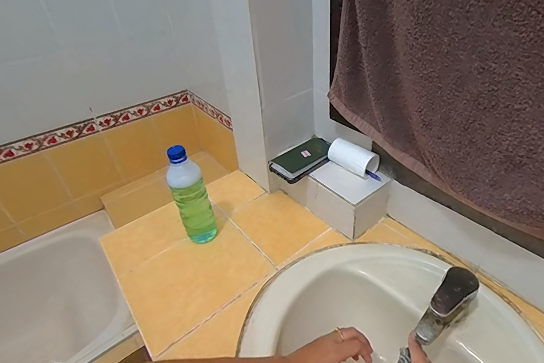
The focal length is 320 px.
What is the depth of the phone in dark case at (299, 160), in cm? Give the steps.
Endpoints: (276, 174), (330, 143)
True size ~ 14.4 cm
Apparent size = sqrt((330 - 276)**2 + (174 - 143)**2) = 62 px
Depth = focal length * true size / apparent size = 320 * 14.4 / 62 = 74.3 cm
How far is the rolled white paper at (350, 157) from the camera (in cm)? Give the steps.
Endpoints: (329, 146), (377, 169)
True size ~ 11.8 cm
Apparent size = sqrt((377 - 329)**2 + (169 - 146)**2) = 53 px
Depth = focal length * true size / apparent size = 320 * 11.8 / 53 = 71.2 cm
